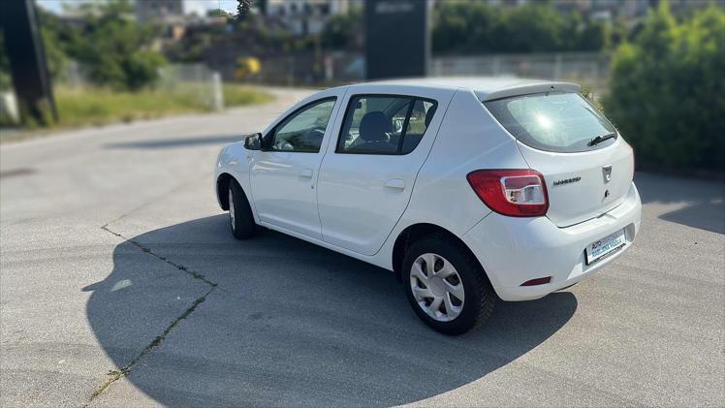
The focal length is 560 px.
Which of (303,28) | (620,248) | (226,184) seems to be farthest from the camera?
(303,28)

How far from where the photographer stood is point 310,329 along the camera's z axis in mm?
4039

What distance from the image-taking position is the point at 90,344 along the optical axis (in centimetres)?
393

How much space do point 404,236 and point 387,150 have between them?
0.64 m

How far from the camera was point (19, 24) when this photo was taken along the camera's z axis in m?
18.5

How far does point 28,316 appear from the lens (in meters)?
4.41

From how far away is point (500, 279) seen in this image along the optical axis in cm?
353

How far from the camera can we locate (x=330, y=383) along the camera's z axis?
341 centimetres

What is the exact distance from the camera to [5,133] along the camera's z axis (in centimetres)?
1828

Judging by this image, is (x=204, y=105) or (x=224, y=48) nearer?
(x=204, y=105)

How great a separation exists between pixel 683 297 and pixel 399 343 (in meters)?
2.37

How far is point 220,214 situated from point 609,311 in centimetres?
455

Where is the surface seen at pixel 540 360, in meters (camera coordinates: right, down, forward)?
(1.15, 1.01, 3.63)

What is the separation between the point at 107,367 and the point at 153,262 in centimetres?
189

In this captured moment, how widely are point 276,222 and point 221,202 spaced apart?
1.22 metres

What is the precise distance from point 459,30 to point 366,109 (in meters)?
67.8

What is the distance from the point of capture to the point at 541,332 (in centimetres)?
396

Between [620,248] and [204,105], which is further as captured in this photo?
[204,105]

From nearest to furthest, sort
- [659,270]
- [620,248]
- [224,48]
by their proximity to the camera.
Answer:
[620,248] → [659,270] → [224,48]

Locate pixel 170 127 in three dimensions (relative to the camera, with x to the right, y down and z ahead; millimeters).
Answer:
(-6860, -2730, 20078)

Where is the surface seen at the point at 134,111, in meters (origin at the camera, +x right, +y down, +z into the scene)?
(-9.84, -3.97, 24.28)

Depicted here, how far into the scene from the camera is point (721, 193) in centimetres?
758

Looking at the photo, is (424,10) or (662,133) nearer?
(662,133)
